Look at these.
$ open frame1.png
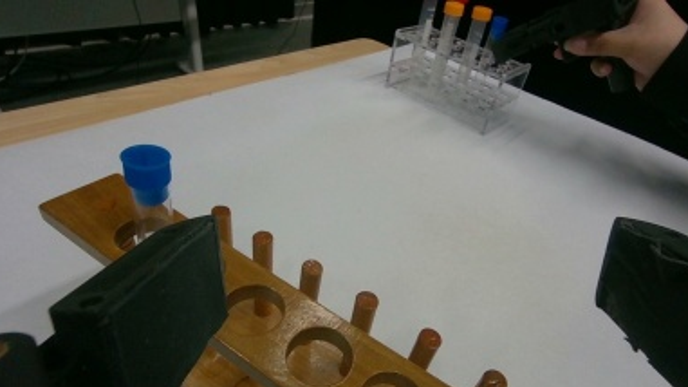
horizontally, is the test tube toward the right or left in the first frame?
Right.
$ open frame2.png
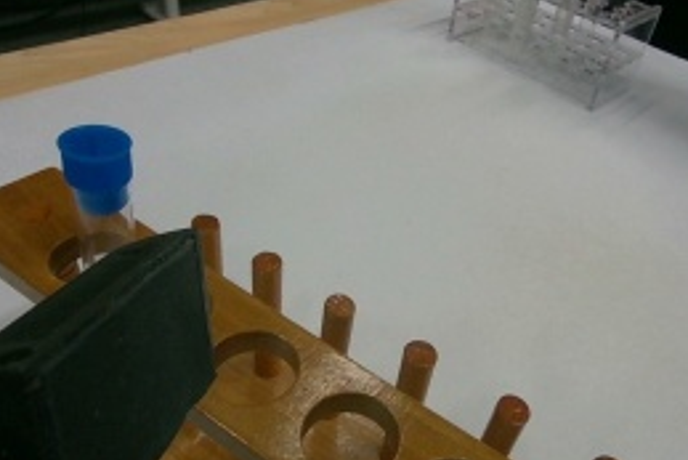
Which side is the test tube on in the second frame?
Right.
